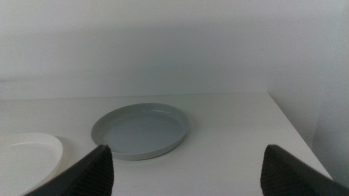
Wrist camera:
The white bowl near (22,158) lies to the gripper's left.
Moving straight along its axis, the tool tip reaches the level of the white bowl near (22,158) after 26.3 cm.
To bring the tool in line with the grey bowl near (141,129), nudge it left.
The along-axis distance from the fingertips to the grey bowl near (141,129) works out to 34.0 cm.
